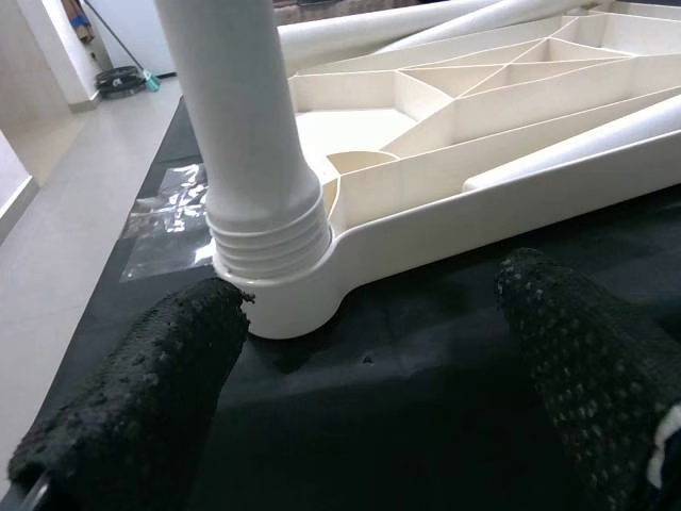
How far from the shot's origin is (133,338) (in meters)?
0.069

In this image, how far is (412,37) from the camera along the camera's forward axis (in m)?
0.421

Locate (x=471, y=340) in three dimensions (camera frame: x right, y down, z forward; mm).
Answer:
(51, 33, 174)

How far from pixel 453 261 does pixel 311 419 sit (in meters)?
0.103

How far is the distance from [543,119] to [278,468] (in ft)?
0.880

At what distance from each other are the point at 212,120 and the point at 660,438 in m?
0.138

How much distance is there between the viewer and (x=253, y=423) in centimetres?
15.9

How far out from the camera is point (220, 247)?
0.170 meters

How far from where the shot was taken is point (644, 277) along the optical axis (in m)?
0.191

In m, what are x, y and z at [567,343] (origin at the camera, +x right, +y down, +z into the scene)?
(0.038, 0.015, 0.075)

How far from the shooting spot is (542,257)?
9.2cm

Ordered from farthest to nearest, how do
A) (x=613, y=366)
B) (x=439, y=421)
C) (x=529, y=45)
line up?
1. (x=529, y=45)
2. (x=439, y=421)
3. (x=613, y=366)

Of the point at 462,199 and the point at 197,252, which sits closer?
the point at 462,199

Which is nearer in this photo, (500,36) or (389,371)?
(389,371)

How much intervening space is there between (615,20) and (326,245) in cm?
42.7

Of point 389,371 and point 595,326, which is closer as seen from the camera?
point 595,326

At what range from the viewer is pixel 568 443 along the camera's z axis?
7.3 centimetres

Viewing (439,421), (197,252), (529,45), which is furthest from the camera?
(529,45)

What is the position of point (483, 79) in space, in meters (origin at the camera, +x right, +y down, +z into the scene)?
(0.112, -0.146, 0.353)

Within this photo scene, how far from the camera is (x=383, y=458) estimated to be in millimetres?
154

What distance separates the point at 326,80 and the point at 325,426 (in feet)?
1.058

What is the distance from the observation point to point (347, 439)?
0.155m

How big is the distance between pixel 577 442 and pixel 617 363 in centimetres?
1.7
